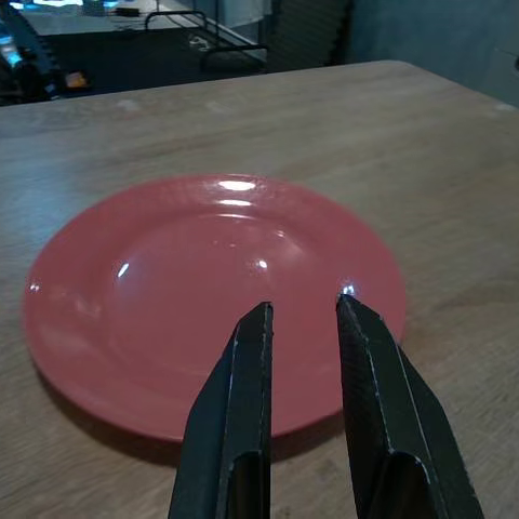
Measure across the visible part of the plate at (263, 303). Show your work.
Actual span ≈ 20.3 cm
Endpoints: (24, 317), (403, 296)
Apparent span = √((403 - 24)² + (317 - 296)²) = 380 px
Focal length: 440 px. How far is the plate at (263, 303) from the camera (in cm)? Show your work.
Distance = focal length · actual span / apparent span = 440 · 20.3 / 380 = 23.5 cm
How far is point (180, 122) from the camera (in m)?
0.454
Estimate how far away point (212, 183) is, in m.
0.331
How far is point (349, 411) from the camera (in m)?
0.084
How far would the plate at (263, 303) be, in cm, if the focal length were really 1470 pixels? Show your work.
Distance = focal length · actual span / apparent span = 1470 · 20.3 / 380 = 78.5 cm
